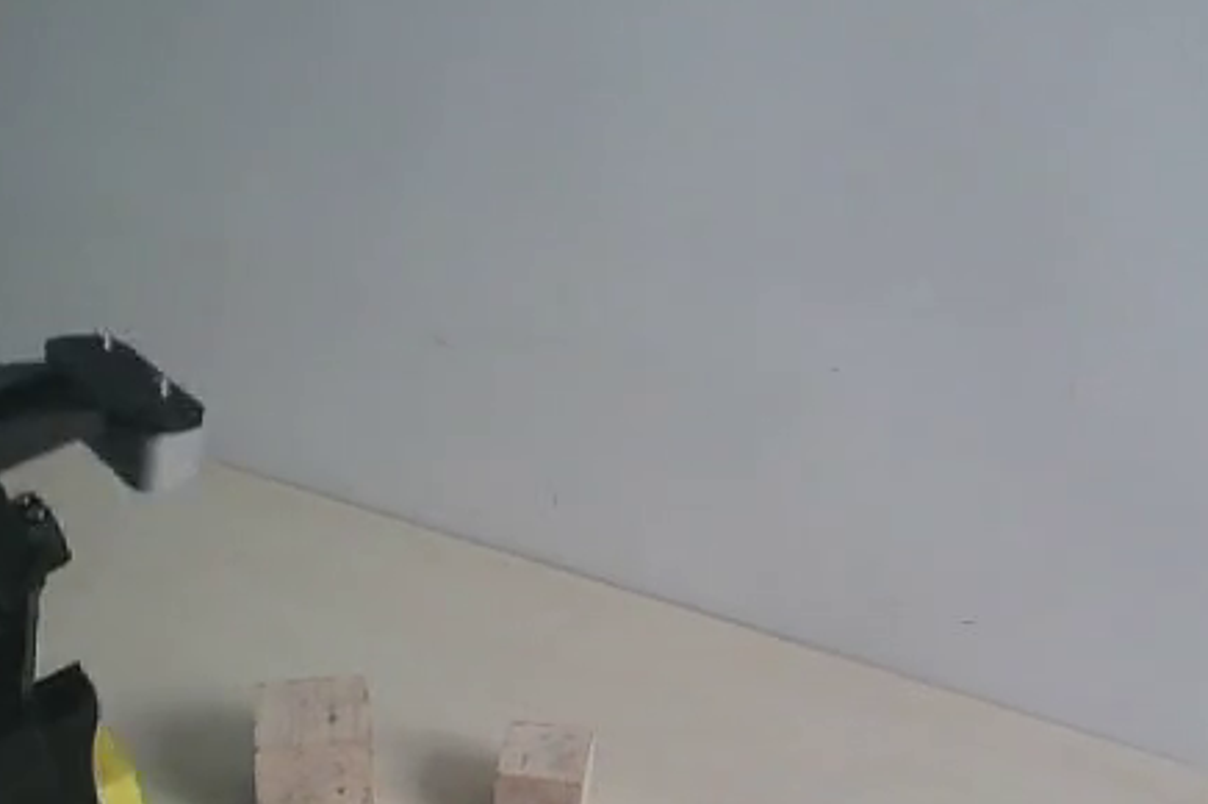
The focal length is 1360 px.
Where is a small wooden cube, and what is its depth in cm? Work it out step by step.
Position in the image: (547, 758)
Endpoints: (496, 780), (587, 792)
Size in pixels = √((587 - 496)² + (792 - 780)²) = 92 px
Physical size ≈ 4.0 cm
Depth = focal length · physical size / size in pixels = 1360 · 4.0 / 92 = 59.1 cm
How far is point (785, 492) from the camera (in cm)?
75.3
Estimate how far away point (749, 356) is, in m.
0.731
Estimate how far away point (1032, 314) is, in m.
0.658
